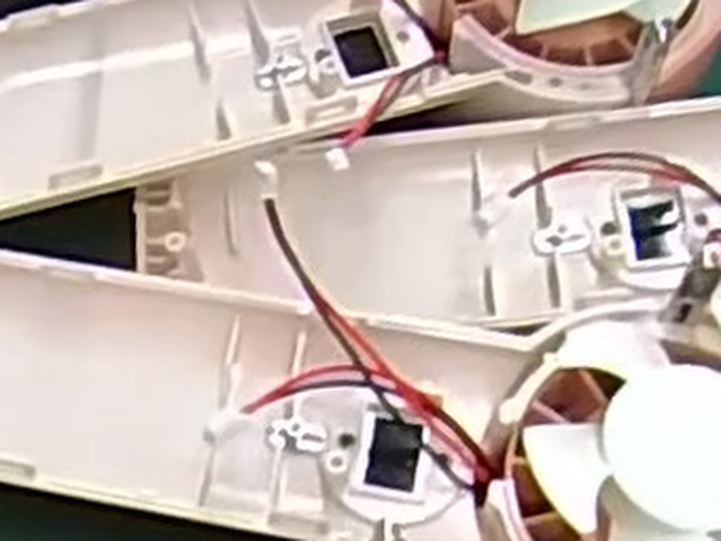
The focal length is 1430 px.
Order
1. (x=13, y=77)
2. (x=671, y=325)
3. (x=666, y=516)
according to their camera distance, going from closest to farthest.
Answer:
(x=666, y=516) < (x=671, y=325) < (x=13, y=77)

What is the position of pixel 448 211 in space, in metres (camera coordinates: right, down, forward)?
(0.017, -0.012, 0.287)

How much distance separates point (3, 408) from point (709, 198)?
140mm

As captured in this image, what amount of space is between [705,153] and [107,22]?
0.120 m

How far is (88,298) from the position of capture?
0.259 m

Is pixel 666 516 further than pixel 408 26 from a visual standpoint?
No

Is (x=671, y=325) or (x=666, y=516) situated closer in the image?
(x=666, y=516)

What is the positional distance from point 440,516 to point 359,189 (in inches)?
2.69

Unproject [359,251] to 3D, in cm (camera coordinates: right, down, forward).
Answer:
(0.0, -0.4, 29.4)

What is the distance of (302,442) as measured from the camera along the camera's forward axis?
0.254m

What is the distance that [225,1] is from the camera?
289 mm

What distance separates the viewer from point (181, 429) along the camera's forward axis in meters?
0.267

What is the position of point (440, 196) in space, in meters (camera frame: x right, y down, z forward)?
(0.015, -0.015, 0.283)

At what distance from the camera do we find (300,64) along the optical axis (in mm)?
288

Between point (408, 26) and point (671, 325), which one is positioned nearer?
point (671, 325)

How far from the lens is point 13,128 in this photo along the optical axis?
285mm

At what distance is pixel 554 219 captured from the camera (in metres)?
0.281

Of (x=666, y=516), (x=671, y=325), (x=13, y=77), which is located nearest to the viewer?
(x=666, y=516)

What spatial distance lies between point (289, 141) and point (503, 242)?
4.6cm

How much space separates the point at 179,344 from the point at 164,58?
6.2 cm

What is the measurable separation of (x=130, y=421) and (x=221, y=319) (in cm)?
2.8

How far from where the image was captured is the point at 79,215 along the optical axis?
27.8 centimetres

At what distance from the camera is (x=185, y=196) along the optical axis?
0.937ft
